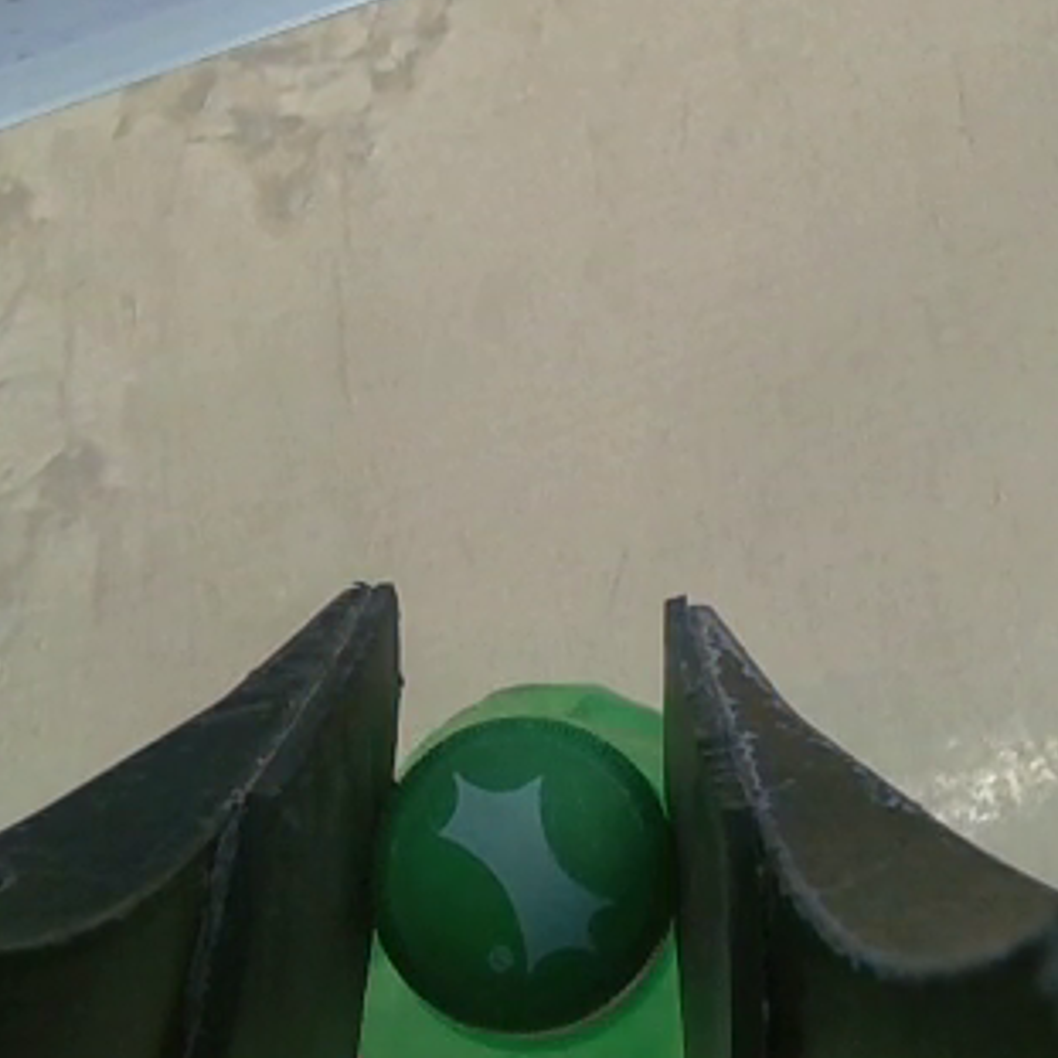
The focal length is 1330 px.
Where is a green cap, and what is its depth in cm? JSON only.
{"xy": [525, 852], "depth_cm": 12.2}
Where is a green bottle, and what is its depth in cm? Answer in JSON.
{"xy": [525, 981], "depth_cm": 11.9}
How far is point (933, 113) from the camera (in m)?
0.340
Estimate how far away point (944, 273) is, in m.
0.322
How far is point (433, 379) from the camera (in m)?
0.317
